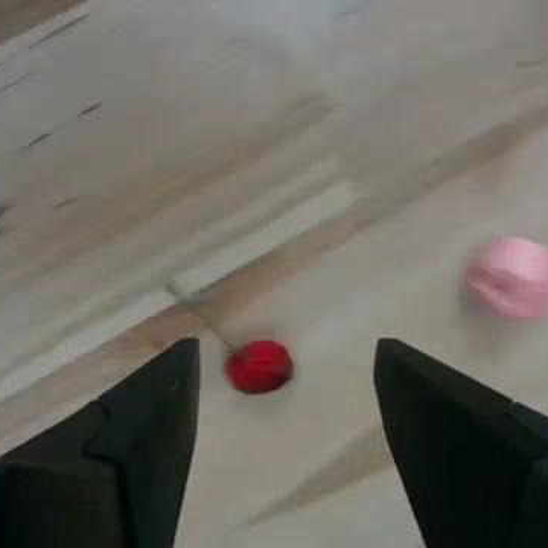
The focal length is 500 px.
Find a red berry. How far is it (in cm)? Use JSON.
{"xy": [259, 367], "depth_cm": 16.6}
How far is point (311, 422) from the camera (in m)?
0.199
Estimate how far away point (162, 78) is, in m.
0.138
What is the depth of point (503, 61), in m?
0.165
